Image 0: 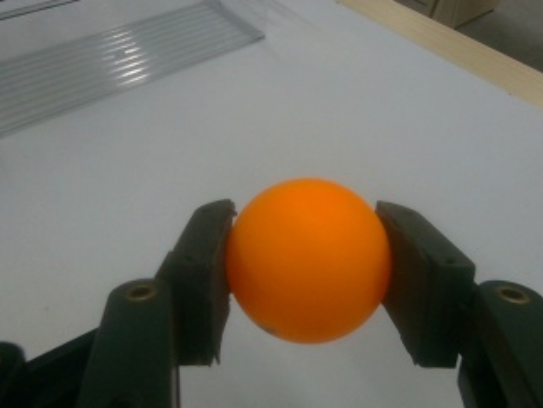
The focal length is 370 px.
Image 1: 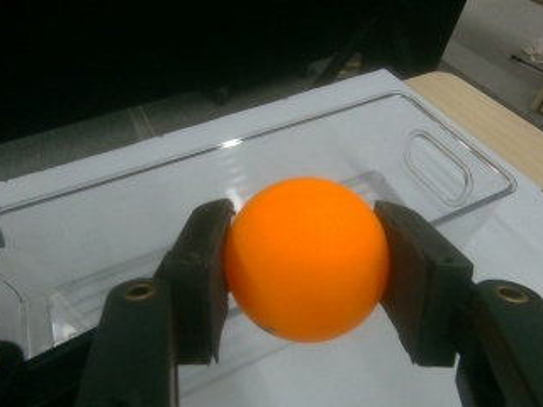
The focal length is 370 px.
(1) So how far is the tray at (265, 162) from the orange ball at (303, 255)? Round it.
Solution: Looks like 7 inches.
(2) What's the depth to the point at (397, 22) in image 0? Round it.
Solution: Approximately 16 inches.
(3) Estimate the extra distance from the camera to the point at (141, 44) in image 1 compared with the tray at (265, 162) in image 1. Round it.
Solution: Depth difference is 31 inches.
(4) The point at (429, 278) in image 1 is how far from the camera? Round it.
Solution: About 3 inches.
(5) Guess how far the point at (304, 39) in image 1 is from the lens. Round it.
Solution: I'd say 51 inches.
